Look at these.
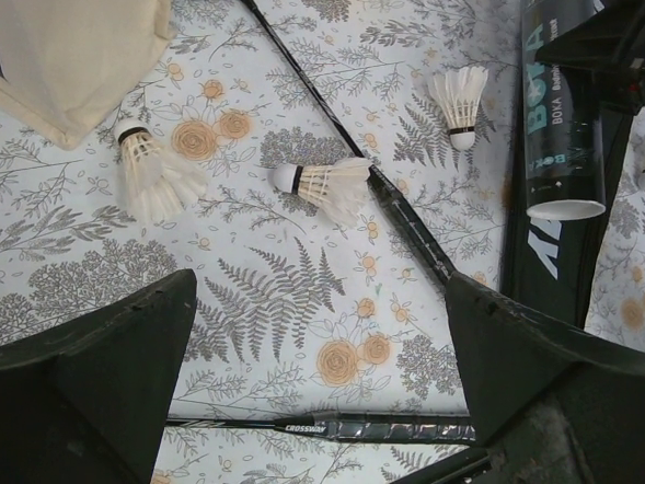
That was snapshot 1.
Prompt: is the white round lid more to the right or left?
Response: right

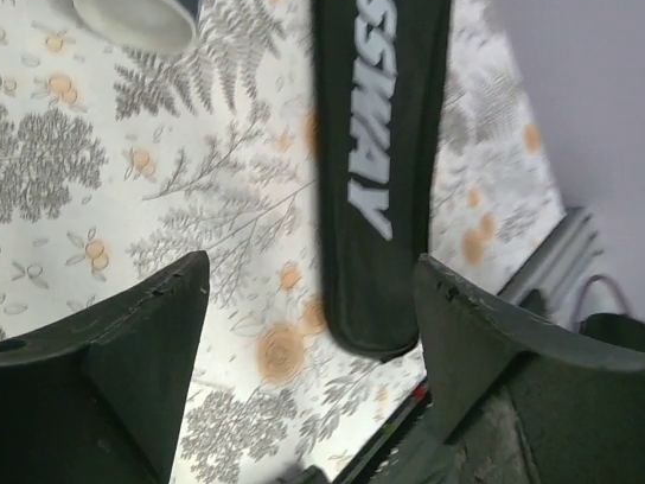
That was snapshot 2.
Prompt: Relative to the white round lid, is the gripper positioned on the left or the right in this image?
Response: right

